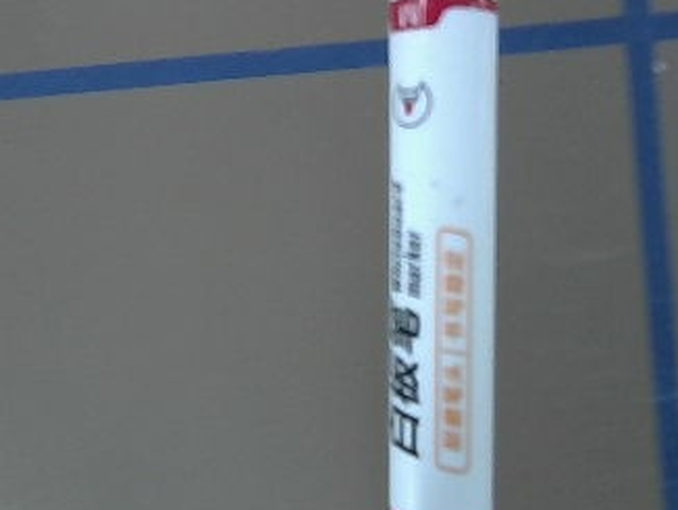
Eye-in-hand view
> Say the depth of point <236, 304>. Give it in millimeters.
376
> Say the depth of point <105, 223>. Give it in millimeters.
377
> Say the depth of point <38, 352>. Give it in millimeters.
390
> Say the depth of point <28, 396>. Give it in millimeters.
394
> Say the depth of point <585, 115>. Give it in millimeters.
348
